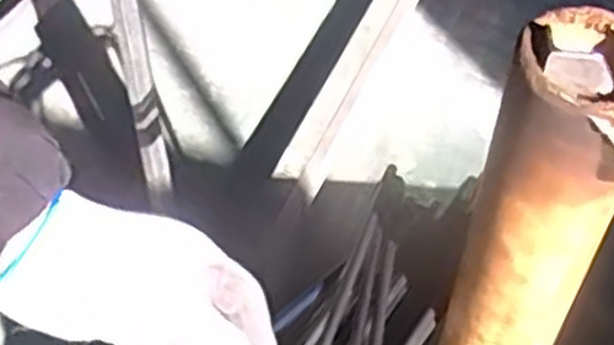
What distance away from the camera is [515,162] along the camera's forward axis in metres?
0.493

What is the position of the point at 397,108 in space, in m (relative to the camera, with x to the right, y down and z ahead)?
(0.205, -0.145, 1.988)

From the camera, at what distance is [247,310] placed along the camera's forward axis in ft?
1.733

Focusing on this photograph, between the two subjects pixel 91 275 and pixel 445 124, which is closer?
pixel 91 275

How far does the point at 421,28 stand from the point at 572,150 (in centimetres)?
168.8

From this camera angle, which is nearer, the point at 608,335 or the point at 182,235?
the point at 182,235

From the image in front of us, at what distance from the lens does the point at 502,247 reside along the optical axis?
54.4 cm

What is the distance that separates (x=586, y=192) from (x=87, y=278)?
0.923 ft

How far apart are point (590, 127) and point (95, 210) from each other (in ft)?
0.872

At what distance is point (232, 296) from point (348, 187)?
1.338 meters

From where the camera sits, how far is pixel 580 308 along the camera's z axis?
67.14 inches

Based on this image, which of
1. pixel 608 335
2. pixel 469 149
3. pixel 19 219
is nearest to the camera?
pixel 19 219

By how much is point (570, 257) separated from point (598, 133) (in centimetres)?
10.5

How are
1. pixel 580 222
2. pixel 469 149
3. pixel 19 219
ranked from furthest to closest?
pixel 469 149 → pixel 580 222 → pixel 19 219

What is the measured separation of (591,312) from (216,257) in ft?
4.486

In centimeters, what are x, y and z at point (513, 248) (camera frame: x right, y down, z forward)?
(12.9, 4.8, 53.8)

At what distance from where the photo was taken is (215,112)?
6.455ft

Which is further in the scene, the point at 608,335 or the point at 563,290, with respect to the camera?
the point at 608,335

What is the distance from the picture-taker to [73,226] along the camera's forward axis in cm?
48.2

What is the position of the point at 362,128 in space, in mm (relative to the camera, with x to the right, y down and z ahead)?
(125, -98, 1953)

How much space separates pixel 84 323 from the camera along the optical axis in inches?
20.14

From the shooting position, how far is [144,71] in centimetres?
125.3

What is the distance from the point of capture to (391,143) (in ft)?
6.454
